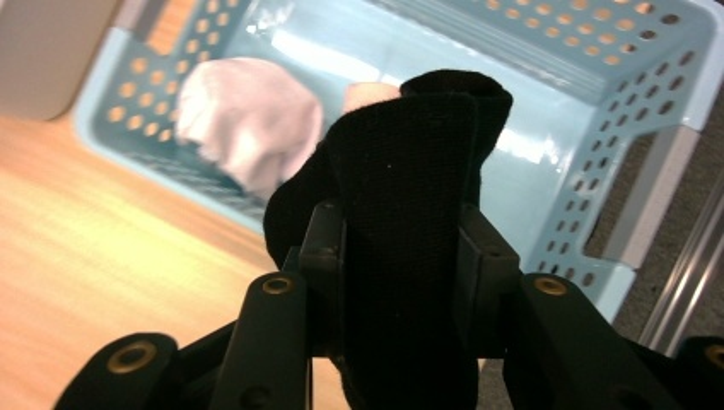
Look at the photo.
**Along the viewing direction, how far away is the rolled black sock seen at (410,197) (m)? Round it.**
0.08 metres

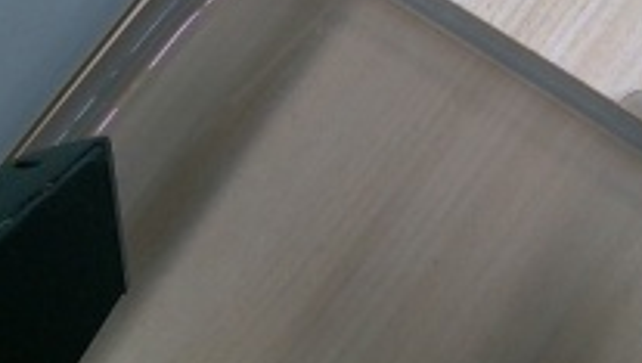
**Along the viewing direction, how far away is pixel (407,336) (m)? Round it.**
0.13 metres

